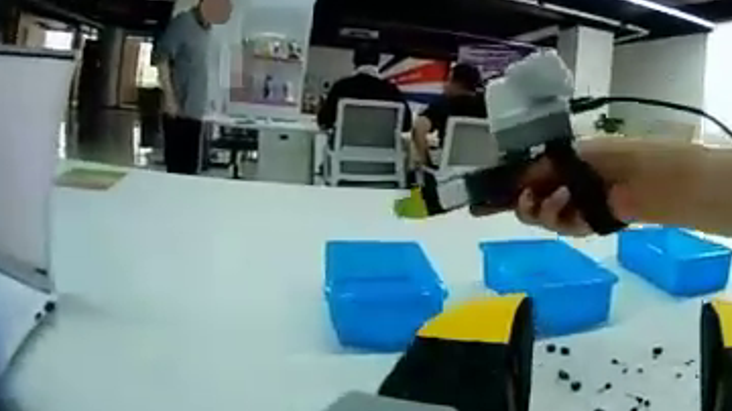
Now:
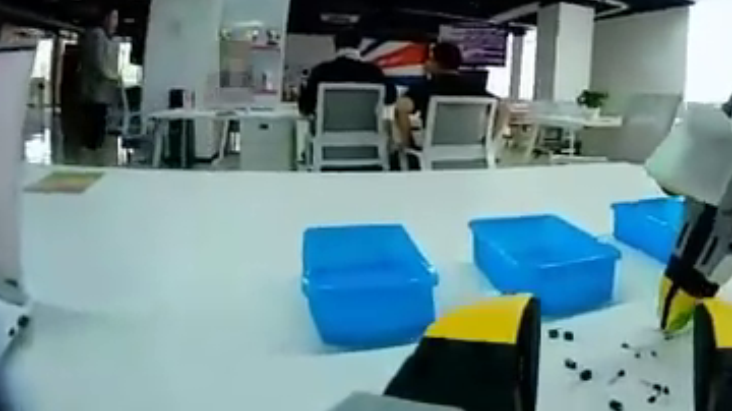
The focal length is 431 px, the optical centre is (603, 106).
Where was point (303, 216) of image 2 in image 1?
[320, 227]
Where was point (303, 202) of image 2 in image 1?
[320, 213]
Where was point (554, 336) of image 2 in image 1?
[551, 350]
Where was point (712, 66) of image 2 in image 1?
[729, 92]
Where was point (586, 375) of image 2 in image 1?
[576, 386]
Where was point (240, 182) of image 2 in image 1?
[258, 190]
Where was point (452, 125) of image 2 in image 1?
[469, 145]
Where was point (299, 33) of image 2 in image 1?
[320, 46]
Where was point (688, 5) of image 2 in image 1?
[706, 31]
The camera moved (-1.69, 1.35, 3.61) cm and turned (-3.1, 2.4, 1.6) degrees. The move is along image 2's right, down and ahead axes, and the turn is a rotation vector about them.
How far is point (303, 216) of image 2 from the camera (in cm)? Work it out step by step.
Same point in image 1: (320, 227)
Lens distortion: too large to triangulate
Estimated depth ~ 56.3 cm
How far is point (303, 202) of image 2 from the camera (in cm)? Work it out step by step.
Same point in image 1: (320, 213)
Lens distortion: too large to triangulate
Estimated depth ~ 63.3 cm
